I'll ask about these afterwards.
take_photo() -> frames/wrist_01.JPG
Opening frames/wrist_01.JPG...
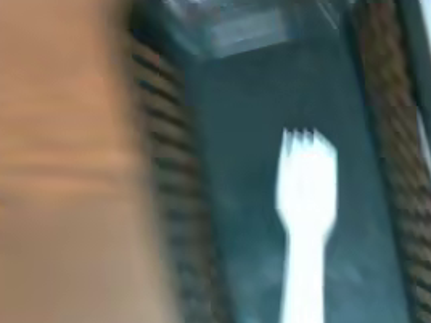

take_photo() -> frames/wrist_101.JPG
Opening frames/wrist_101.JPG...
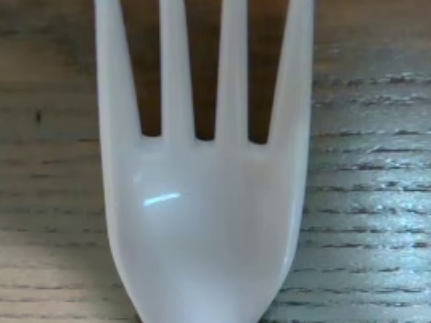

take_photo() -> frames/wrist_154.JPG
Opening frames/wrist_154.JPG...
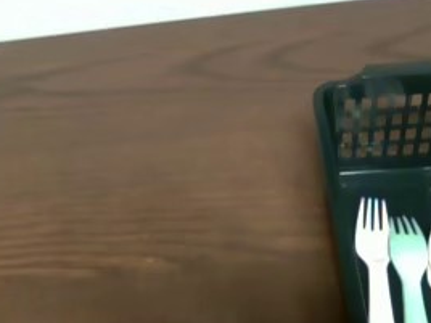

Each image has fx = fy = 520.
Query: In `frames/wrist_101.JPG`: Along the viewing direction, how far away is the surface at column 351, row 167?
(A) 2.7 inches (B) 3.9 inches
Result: A
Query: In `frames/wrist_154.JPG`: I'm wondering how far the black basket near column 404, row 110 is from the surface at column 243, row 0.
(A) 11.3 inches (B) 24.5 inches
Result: A
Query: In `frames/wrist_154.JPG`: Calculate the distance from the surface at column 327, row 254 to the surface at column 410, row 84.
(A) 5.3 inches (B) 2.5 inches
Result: A
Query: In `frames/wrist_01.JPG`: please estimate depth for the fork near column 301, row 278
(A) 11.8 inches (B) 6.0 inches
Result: A
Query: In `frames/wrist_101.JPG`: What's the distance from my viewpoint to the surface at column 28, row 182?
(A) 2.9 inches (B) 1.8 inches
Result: A
